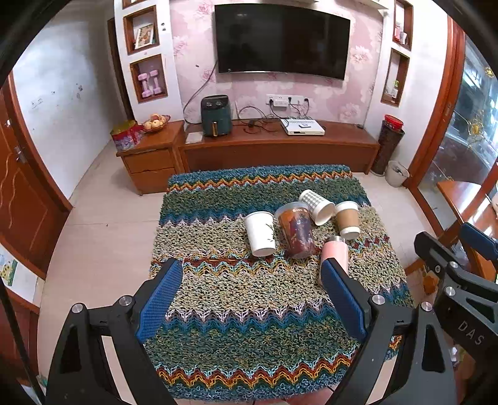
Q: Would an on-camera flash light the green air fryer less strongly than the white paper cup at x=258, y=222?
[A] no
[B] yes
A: [B] yes
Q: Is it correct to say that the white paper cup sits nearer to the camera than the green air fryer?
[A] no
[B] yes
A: [B] yes
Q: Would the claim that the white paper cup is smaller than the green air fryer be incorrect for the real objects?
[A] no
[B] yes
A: [A] no
